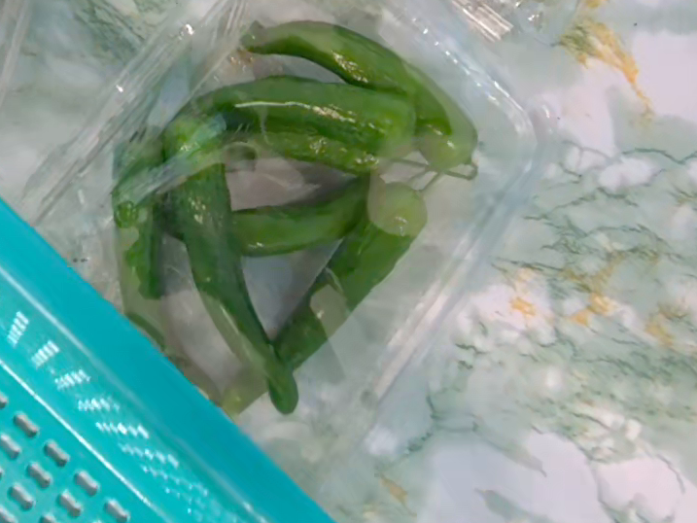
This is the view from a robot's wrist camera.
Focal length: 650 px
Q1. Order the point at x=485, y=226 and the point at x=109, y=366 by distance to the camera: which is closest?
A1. point at x=109, y=366

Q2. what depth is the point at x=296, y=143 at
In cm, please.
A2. 25.5

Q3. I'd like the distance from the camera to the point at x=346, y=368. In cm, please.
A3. 28.5

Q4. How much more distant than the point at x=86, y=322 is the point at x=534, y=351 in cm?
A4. 18.0

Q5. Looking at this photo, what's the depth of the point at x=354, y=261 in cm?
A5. 26.6

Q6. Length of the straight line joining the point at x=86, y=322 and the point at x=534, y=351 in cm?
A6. 22.8

